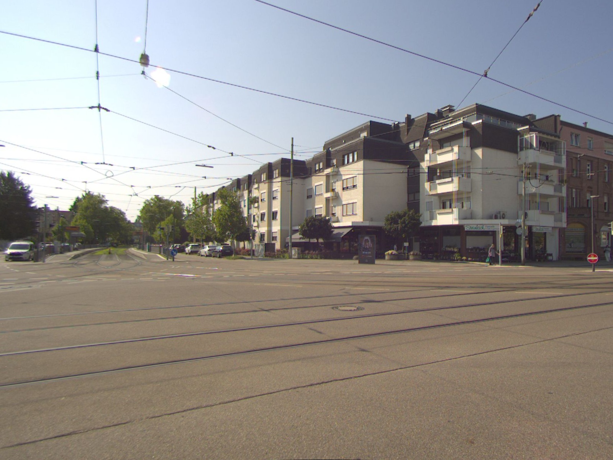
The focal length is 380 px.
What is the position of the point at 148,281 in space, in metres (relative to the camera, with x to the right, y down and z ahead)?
(-5.40, 1.70, 13.28)

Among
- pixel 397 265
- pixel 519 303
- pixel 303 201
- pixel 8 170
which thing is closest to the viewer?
pixel 519 303

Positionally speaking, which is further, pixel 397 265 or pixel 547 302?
pixel 397 265

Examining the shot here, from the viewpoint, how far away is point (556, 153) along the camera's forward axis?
121 ft

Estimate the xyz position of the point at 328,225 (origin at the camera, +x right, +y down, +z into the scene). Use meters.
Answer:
(2.29, -0.46, 39.20)

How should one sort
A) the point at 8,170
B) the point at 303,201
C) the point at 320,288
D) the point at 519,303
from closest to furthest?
the point at 519,303 → the point at 320,288 → the point at 303,201 → the point at 8,170

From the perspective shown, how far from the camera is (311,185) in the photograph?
159 feet

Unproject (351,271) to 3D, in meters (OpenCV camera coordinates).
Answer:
(2.28, 2.04, 18.92)

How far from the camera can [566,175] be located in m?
39.7

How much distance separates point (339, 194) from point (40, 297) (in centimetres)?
3588

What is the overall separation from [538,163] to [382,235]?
16.8 meters

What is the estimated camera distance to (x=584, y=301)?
9794mm

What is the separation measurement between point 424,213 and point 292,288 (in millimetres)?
27758

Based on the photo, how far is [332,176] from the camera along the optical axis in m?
44.8

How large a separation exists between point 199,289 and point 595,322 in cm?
969

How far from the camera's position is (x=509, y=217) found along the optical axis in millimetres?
32372

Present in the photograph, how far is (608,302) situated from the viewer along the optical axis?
378 inches

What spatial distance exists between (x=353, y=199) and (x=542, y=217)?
60.7 feet

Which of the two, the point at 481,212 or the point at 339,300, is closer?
the point at 339,300

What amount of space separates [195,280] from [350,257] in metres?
22.4

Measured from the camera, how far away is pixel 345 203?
42.2 meters

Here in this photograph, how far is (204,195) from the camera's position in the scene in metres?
58.0

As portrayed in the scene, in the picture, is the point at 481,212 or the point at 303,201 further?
the point at 303,201
